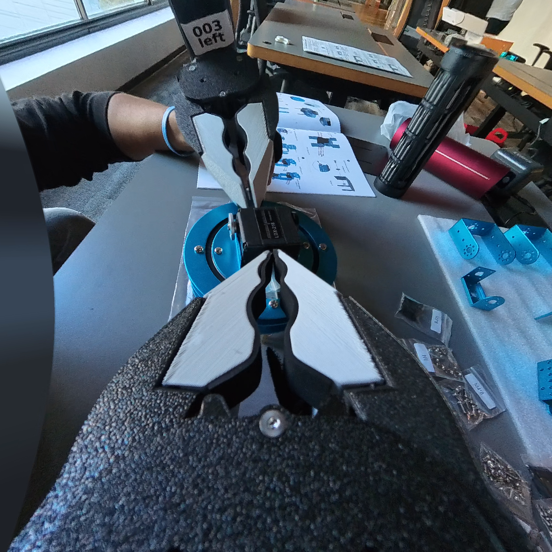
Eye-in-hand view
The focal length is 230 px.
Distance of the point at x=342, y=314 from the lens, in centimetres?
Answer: Around 8.6 centimetres.
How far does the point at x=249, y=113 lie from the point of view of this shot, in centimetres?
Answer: Depth: 19.7 centimetres.
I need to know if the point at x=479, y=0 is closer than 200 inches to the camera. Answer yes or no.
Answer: Yes.
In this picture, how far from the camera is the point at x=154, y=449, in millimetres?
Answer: I'd say 47 millimetres.
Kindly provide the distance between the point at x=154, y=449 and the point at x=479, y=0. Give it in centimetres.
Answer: It comes to 484.3 centimetres.
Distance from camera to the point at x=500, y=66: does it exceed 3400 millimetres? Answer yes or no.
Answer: No.
